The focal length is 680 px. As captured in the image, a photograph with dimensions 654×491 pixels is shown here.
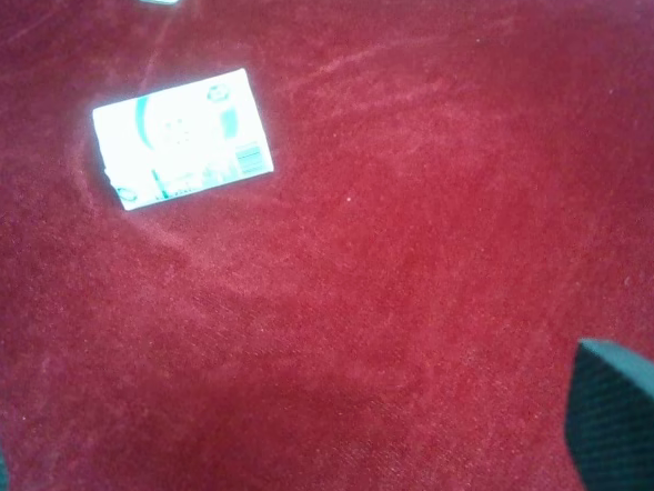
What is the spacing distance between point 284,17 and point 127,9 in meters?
0.144

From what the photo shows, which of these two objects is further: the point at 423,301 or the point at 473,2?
the point at 473,2

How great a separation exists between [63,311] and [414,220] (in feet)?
0.759

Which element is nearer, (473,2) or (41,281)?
(41,281)

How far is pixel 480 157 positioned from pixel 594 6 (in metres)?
0.192

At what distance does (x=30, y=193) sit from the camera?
0.497 m

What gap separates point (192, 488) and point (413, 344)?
144 millimetres

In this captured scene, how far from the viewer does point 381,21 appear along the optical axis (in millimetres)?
574

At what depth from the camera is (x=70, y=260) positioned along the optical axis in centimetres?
45.8

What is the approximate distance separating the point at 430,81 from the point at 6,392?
36.2 cm

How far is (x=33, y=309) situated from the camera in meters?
0.438

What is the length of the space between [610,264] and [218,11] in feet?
1.281

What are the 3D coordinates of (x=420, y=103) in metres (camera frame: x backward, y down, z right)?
(-0.512, -0.106, 0.070)

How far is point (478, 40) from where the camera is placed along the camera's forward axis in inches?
21.57

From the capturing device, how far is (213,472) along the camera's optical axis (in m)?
0.364

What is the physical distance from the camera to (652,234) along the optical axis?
16.69 inches

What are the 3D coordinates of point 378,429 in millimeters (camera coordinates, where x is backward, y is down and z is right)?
(-368, 100, 28)

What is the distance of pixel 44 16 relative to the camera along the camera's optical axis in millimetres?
622

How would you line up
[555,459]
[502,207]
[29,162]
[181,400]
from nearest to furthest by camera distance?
[555,459] → [181,400] → [502,207] → [29,162]

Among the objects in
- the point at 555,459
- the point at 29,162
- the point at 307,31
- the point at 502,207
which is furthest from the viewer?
the point at 307,31

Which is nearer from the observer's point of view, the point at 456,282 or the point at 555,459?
the point at 555,459

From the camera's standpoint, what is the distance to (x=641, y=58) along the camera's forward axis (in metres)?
0.518

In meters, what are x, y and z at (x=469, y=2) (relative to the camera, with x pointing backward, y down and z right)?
(-0.577, -0.203, 0.119)
